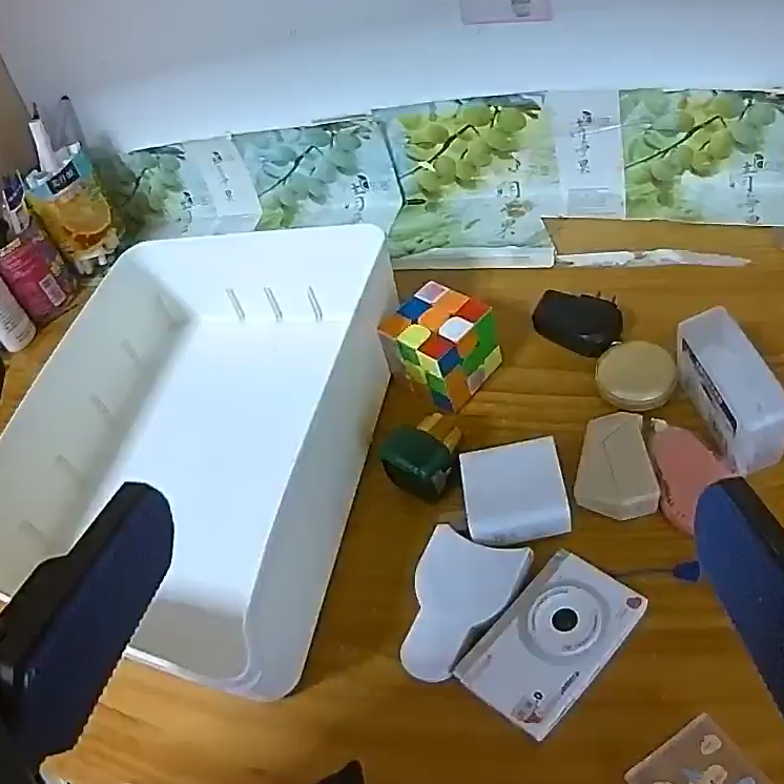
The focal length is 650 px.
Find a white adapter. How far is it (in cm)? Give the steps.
Position in the image: (514, 490)
Edges: (464, 504), (564, 484)
Apparent size = √((564 − 464)² + (504 − 484)²) = 102 px
Actual size ≈ 5.7 cm
Depth = focal length × actual size / apparent size = 650 × 5.7 / 102 = 36.3 cm
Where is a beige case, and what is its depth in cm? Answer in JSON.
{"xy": [617, 466], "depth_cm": 35.4}
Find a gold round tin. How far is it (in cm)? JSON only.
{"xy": [635, 376], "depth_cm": 40.8}
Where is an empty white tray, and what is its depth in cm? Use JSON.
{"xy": [370, 400], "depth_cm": 42.2}
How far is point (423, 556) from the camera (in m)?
0.339
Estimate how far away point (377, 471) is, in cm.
41.3
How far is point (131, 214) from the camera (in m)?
0.725
